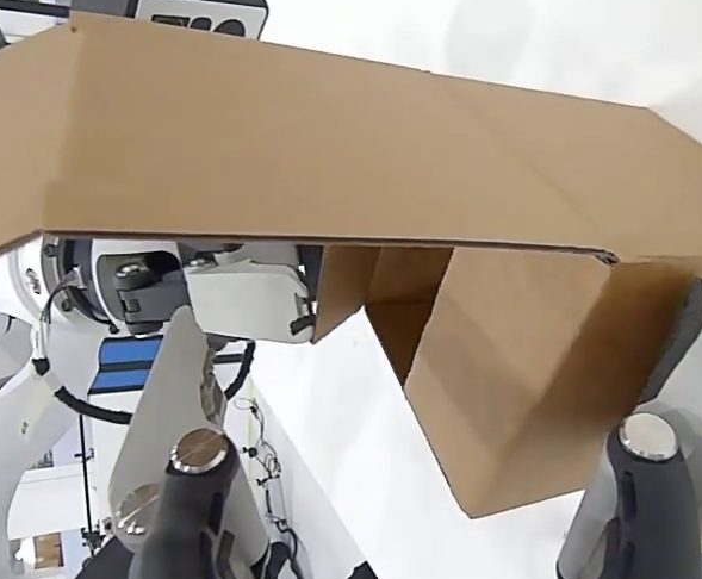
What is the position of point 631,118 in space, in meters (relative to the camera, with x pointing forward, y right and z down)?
(0.148, 0.075, -0.048)

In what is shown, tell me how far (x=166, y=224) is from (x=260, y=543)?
0.166 feet

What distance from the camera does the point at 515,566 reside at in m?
0.25

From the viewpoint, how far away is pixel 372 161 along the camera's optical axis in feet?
0.30

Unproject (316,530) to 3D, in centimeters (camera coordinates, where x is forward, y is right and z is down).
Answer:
(232.6, -15.6, 94.9)

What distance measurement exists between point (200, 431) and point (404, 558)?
11.50 inches

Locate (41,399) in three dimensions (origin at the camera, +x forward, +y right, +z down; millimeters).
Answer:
(349, -175, 61)

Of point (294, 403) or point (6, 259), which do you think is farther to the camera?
point (294, 403)

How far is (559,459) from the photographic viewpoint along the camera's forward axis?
0.13 metres

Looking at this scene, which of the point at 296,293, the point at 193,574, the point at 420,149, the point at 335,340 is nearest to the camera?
the point at 193,574

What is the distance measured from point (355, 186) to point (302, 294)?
0.303ft

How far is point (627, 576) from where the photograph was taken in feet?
0.21

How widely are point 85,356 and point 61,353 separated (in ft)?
0.07

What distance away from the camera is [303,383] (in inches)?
20.59

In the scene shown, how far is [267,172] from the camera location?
0.276ft

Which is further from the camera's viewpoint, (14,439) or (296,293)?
(14,439)

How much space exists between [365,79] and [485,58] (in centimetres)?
16.2

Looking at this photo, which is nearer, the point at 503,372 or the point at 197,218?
the point at 197,218

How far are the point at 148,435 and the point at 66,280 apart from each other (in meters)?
0.18

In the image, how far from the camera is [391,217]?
82 millimetres

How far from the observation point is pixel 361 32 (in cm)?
38.5

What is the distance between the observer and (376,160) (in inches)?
3.64

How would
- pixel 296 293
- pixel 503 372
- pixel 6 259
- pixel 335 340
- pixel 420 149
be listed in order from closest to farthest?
pixel 420 149 → pixel 503 372 → pixel 296 293 → pixel 6 259 → pixel 335 340
